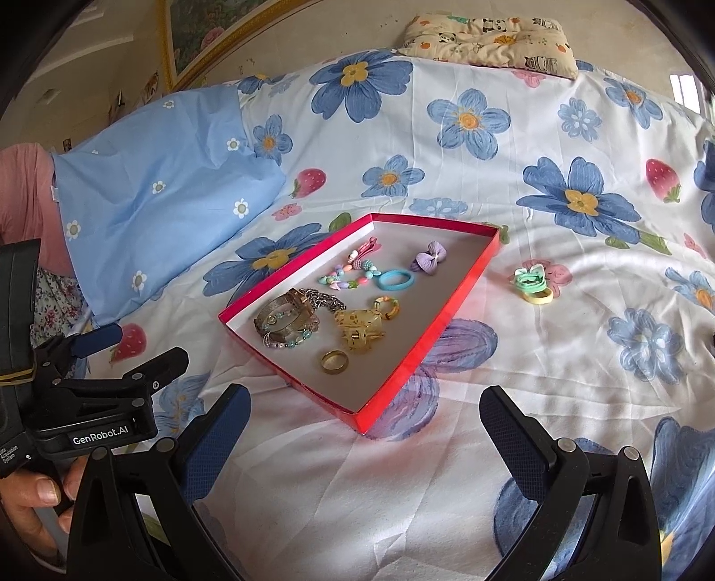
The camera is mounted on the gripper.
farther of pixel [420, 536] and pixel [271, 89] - pixel [271, 89]
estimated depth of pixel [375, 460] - 5.9 inches
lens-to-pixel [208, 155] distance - 26.4 inches
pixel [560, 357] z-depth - 7.1 inches
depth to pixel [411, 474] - 5.4 inches
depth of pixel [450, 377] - 7.6 inches
